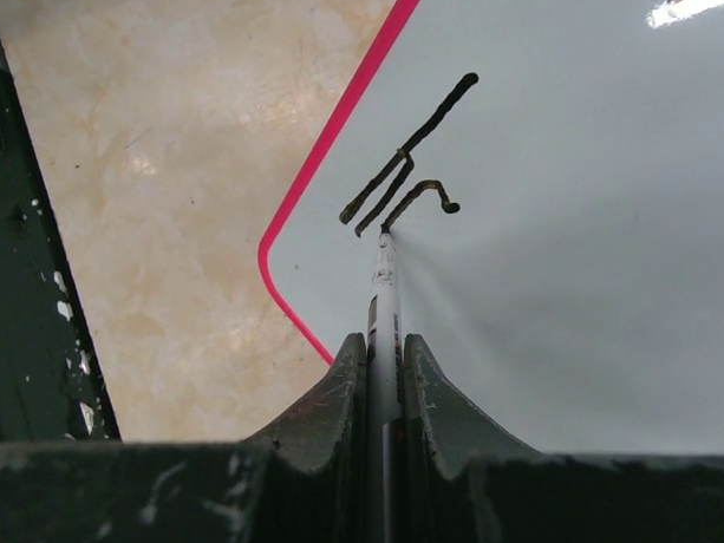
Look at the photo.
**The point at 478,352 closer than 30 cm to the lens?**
yes

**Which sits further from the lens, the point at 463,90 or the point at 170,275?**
The farther one is the point at 170,275.

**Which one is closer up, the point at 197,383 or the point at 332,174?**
The point at 332,174 is closest.

